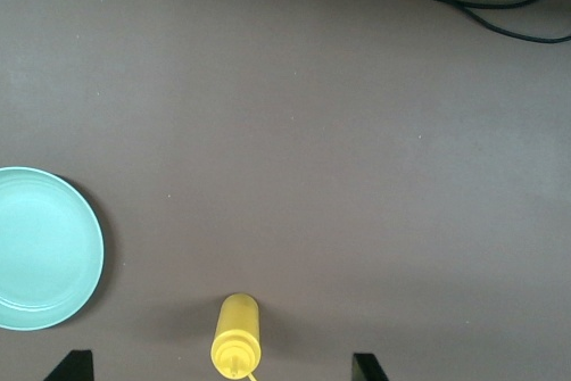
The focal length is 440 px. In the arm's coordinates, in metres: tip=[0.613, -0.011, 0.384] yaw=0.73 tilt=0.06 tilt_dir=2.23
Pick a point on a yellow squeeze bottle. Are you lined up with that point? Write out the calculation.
Yellow squeeze bottle: pixel (236, 353)
Where the gripper would land: (242, 234)
Gap right in the image ≈ -0.005 m
Gap up in the image ≈ -0.094 m
Image right, in the arm's axes = (cos(yaw), sin(yaw)) = (cos(0.73), sin(0.73)) = (0.745, 0.667)
Image up, in the arm's axes = (-sin(yaw), cos(yaw)) = (-0.667, 0.745)
Move = gap right × image right + gap up × image up = -0.005 × (0.745, 0.667) + (-0.094) × (-0.667, 0.745) = (0.059, -0.073) m
New position = tip + move = (0.613, -0.011) + (0.059, -0.073) = (0.672, -0.084) m
Distance to move = √(0.059² + (-0.073)²) = 0.094 m
Lined up (within 0.02 m)? 0.094 ≥ 0.02, so no
